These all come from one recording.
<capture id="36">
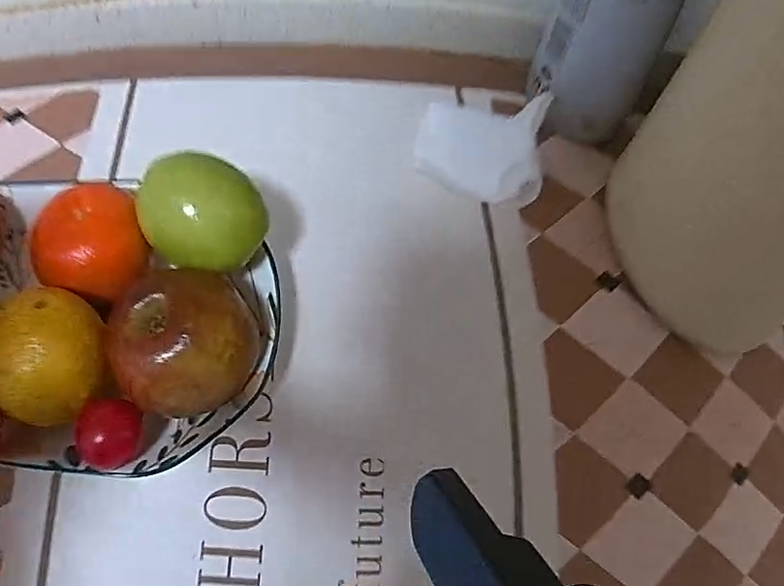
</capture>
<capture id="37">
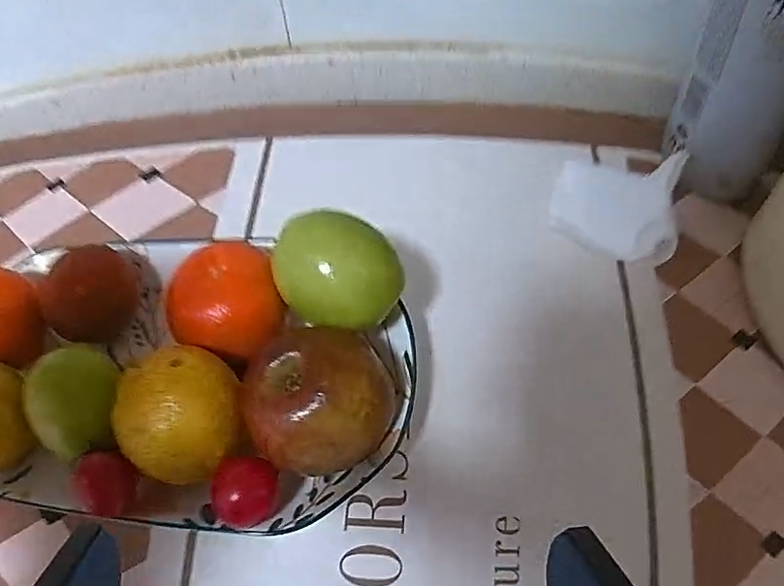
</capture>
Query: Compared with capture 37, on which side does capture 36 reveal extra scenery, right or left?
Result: right
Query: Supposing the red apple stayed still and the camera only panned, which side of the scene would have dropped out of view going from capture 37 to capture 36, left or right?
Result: left
